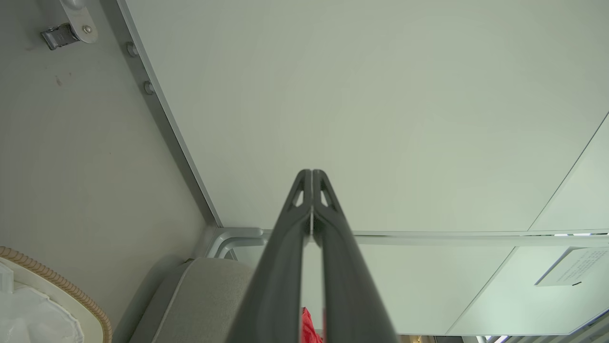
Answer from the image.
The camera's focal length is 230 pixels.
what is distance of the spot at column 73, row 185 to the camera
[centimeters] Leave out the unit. 45.3
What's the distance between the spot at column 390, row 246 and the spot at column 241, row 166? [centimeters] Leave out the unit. 62.4
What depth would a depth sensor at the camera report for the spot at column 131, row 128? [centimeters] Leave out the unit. 60.1
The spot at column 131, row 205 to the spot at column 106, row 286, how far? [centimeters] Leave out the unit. 19.7
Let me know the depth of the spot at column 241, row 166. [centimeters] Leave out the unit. 73.9
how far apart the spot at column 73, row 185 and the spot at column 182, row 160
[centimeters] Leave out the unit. 36.7
